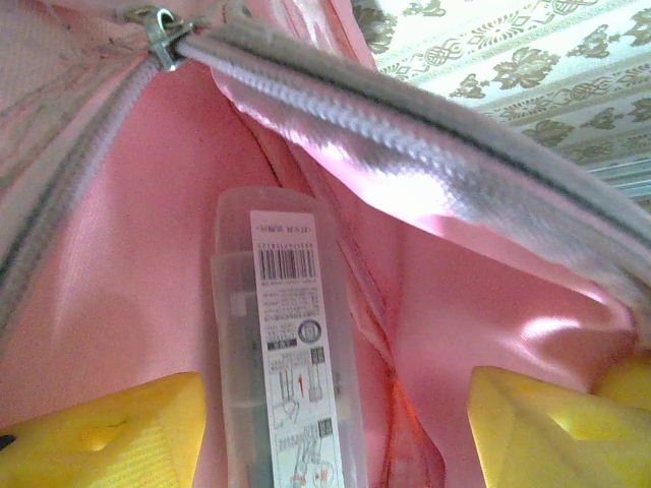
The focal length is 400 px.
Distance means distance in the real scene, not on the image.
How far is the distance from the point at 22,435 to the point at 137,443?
20 mm

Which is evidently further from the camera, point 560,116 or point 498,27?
point 560,116

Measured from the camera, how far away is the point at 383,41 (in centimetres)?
45.0

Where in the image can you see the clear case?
(290,346)

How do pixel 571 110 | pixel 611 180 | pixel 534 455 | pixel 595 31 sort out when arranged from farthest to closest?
pixel 611 180 → pixel 571 110 → pixel 595 31 → pixel 534 455

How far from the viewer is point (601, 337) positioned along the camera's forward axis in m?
0.087

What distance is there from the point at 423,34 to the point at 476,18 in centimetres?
5.6

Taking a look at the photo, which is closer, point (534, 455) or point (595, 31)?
point (534, 455)

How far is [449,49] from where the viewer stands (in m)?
0.452

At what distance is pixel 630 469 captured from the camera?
0.060 m

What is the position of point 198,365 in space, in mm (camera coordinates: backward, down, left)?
(-124, 38, 41)

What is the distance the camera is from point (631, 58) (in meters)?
0.438

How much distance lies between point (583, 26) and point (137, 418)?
0.521 meters

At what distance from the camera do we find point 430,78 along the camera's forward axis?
495 millimetres

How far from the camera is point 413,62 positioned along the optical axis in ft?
1.555

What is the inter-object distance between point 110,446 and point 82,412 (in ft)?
0.052

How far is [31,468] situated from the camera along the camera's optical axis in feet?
0.197

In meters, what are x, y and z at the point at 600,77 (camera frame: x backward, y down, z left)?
(-0.466, -0.199, -0.323)
